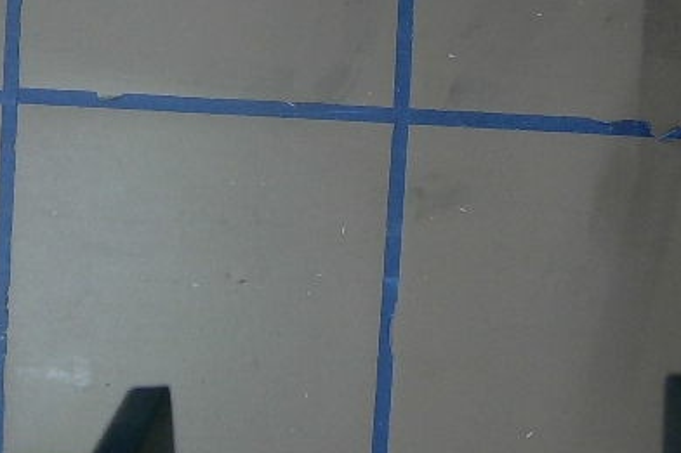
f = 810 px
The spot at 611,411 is 0.0 cm above the table.
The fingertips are 33.8 cm off the table.
